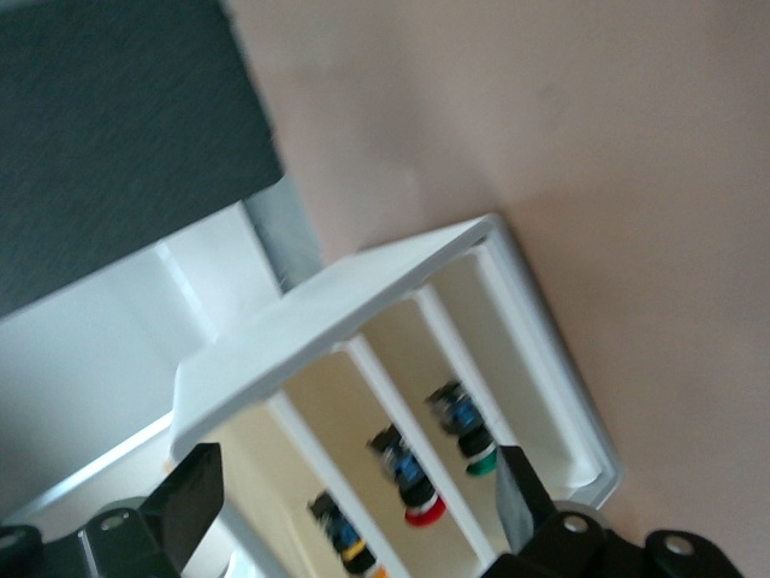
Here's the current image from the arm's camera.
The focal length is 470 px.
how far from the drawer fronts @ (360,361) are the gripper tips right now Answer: Approximately 0.17 meters.
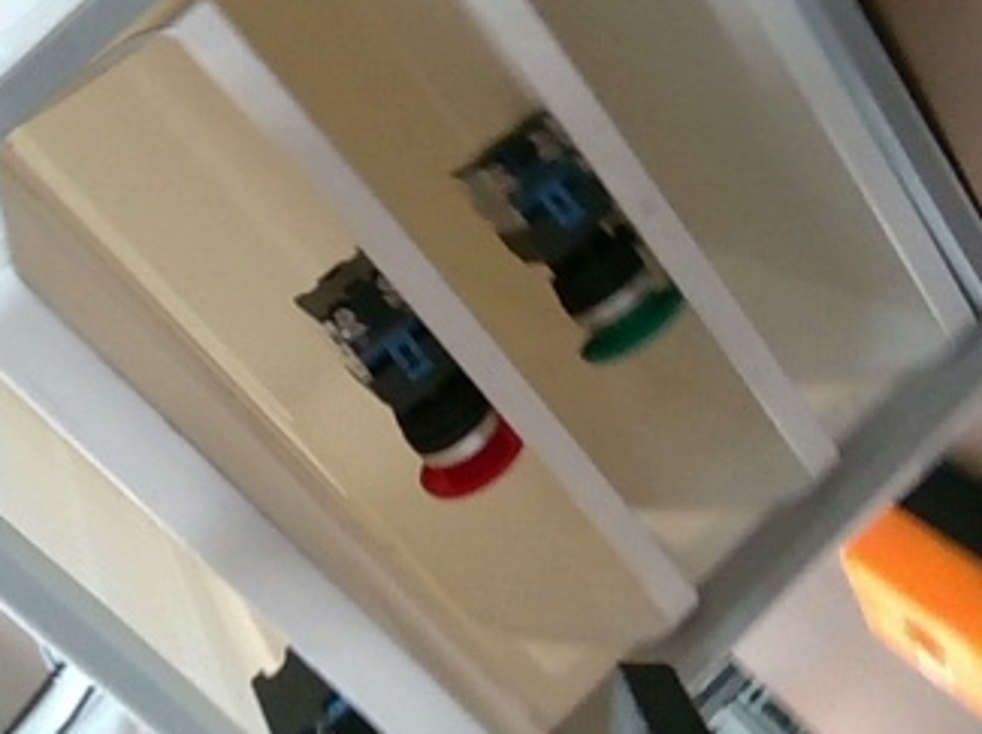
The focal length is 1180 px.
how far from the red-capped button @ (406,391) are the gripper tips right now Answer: Approximately 0.19 meters.
